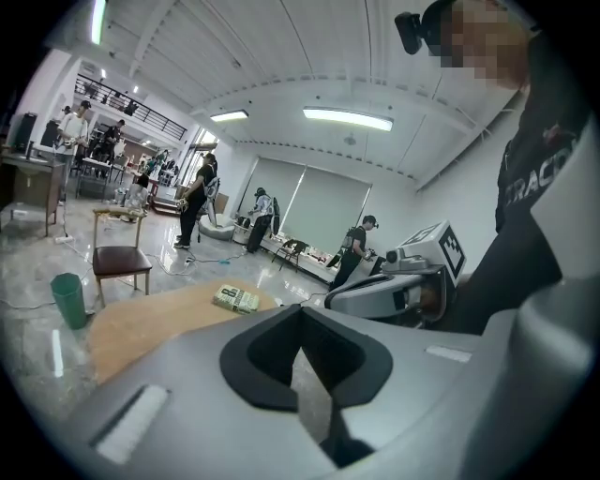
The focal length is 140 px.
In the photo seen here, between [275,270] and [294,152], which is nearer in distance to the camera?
[275,270]

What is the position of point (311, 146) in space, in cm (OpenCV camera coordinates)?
(32.6, -227.3, 323.5)

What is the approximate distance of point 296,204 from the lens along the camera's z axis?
3705mm

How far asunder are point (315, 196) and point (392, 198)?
1.850m

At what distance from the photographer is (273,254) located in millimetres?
3653

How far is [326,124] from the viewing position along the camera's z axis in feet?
7.236

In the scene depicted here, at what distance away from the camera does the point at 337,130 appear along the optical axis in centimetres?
228.5

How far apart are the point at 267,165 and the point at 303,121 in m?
2.019

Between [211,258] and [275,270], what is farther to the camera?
[275,270]

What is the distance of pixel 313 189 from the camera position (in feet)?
11.742

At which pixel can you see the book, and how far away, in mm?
(234,300), 751 mm

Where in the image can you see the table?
[141, 323]

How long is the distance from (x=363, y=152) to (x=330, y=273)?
278.8 cm

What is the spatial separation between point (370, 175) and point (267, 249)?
3.204 meters

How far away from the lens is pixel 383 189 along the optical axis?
9.413 feet

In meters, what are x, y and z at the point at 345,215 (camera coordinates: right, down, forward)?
(1.122, -0.506, 3.292)

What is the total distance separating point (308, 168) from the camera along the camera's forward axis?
365.1 cm

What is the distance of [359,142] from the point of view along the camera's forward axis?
2.352 m

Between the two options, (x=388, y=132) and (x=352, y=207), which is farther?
(x=352, y=207)
